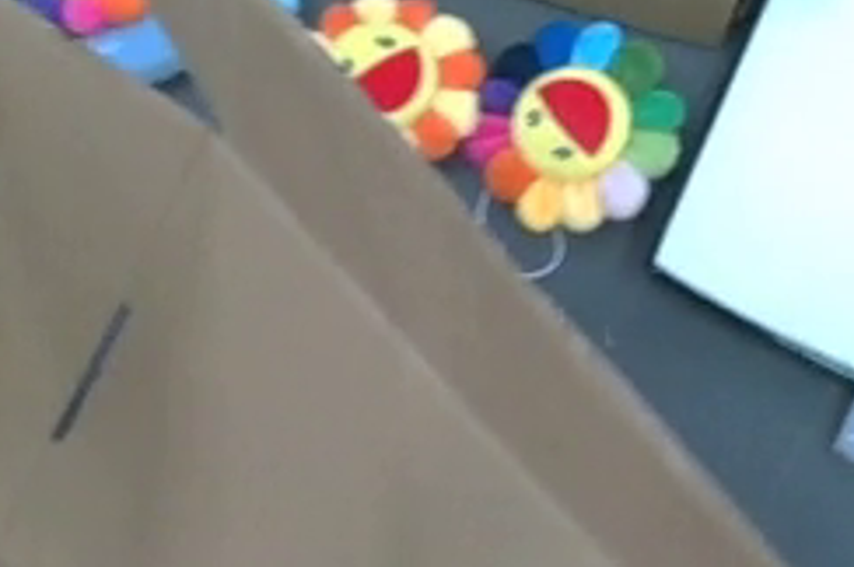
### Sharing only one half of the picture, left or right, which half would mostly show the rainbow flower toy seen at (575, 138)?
right

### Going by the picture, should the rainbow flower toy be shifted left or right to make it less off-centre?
left

